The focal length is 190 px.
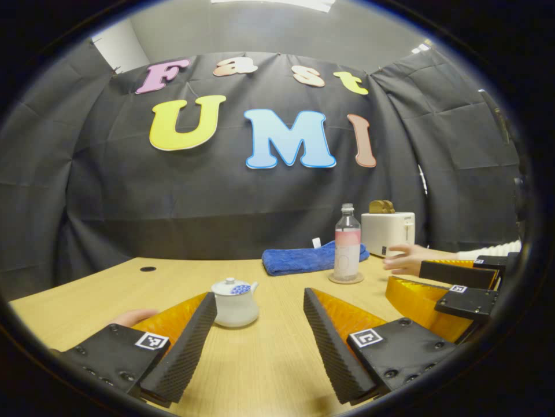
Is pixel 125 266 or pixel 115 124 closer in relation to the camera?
pixel 125 266

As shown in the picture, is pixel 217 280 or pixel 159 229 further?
pixel 159 229

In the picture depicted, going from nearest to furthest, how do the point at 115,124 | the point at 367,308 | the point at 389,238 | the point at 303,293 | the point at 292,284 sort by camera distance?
1. the point at 367,308
2. the point at 303,293
3. the point at 292,284
4. the point at 389,238
5. the point at 115,124

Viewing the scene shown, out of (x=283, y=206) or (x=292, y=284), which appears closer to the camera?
(x=292, y=284)

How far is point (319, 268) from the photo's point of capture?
1.695 ft

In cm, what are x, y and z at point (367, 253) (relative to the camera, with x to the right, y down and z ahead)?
(31.5, 17.1, 56.9)

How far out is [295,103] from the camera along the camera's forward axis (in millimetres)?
746

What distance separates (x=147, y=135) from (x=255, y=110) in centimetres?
50.6

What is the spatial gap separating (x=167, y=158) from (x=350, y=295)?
31.52 inches

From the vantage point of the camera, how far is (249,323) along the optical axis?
234 millimetres

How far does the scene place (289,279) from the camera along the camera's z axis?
46.0 centimetres

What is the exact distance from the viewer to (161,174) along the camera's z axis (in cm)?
62.1

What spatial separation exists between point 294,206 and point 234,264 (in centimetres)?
33.3

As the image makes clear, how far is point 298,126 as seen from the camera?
731 mm

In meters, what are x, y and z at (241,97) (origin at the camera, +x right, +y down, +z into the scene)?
(-0.152, -0.596, 0.709)

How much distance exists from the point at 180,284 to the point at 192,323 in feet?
1.278

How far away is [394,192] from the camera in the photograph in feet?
2.606

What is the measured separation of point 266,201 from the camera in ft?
2.271

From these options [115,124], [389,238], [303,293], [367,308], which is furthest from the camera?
[115,124]

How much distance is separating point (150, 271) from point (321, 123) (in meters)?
0.951

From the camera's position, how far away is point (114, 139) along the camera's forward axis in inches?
22.53

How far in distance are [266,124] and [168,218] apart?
0.596m

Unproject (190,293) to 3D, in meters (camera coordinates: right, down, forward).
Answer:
(-0.192, 0.218, 0.342)
